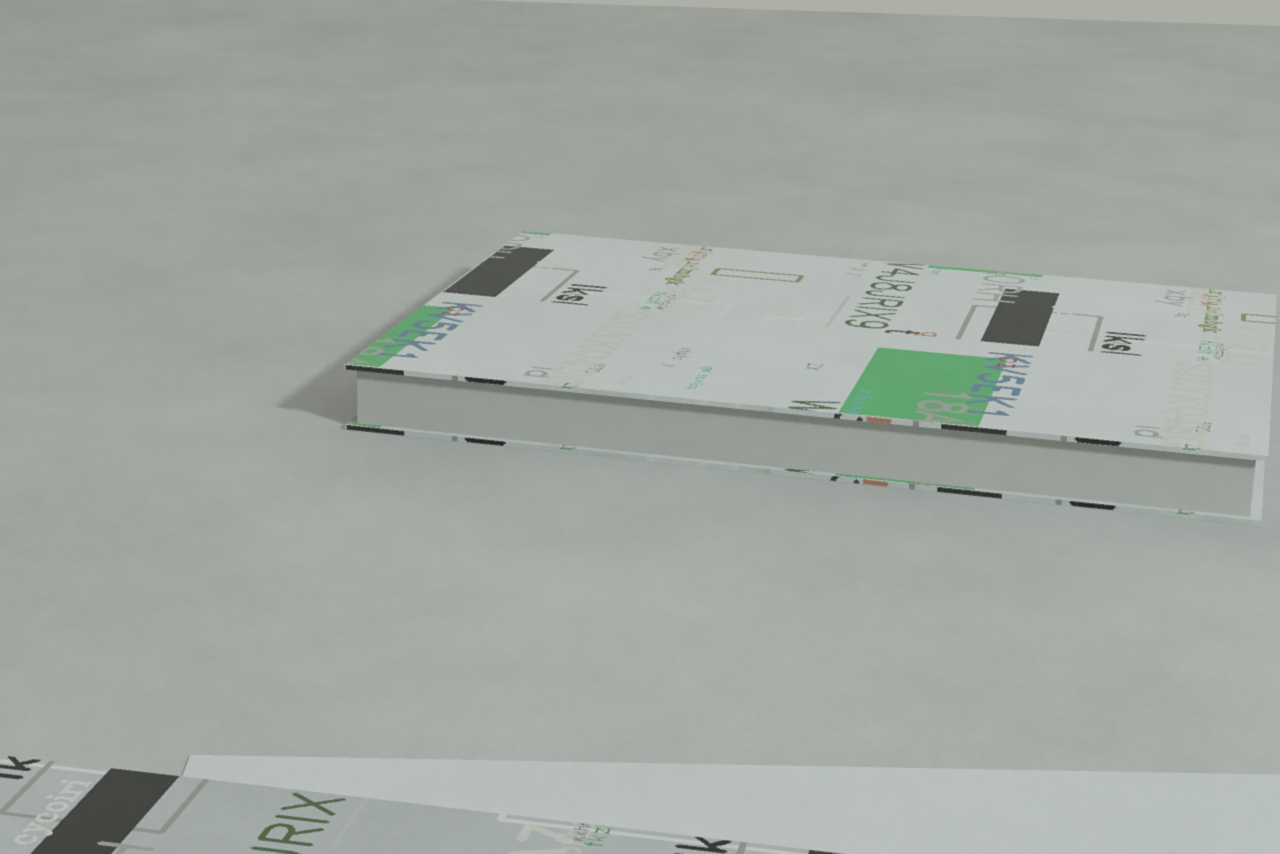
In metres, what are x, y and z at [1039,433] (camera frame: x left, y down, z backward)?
(-0.071, 0.001, -0.442)

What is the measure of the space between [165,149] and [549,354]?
27.6 centimetres

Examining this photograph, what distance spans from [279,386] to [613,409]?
78 millimetres

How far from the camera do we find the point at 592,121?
778mm

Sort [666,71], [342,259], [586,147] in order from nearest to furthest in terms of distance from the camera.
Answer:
[342,259]
[586,147]
[666,71]

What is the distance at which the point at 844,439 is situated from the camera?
45.3cm

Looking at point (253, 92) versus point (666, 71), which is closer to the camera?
point (253, 92)

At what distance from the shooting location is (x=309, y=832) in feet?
1.039

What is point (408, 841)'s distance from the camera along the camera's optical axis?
0.315m

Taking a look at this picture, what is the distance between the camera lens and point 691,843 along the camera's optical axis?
1.038 feet

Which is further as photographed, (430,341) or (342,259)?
(342,259)

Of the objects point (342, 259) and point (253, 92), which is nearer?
point (342, 259)

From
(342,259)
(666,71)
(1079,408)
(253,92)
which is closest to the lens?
(1079,408)

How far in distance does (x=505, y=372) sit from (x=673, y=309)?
0.058 metres

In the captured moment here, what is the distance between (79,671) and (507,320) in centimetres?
16.1

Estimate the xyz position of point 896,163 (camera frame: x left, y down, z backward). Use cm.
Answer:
(-7.5, -7.7, -72.8)

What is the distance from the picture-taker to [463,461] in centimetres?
46.0

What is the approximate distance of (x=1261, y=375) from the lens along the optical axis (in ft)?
1.576

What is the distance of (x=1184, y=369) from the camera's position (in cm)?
48.3

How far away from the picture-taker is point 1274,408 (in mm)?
504

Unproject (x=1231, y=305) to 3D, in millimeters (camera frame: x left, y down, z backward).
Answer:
(-126, -26, -531)

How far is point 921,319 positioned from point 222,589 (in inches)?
6.99

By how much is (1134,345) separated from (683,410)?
10.0cm
